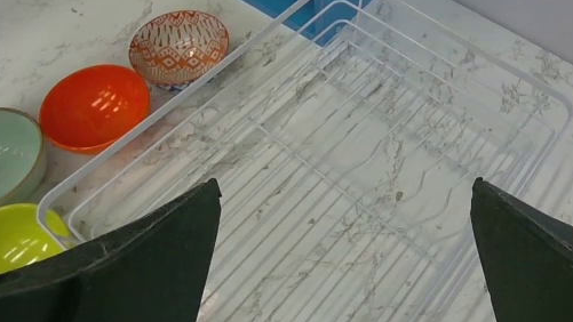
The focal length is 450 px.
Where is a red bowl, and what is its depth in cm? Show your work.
Location: (98, 103)
Edge pixels: (49, 138), (137, 75)
Apparent span = sqrt((137 - 49)^2 + (138 - 75)^2) = 108 px
True span ≈ 11.1 cm
Depth = focal length * true span / apparent span = 450 * 11.1 / 108 = 46.2 cm
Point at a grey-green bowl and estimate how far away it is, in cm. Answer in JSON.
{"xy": [15, 141], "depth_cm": 47.2}
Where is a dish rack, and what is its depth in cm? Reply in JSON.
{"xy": [345, 150], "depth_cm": 53.2}
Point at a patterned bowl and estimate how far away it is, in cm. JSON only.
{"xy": [175, 47], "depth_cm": 58.0}
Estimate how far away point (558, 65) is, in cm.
61.9
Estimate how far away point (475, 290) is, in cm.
45.4
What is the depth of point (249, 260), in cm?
45.8
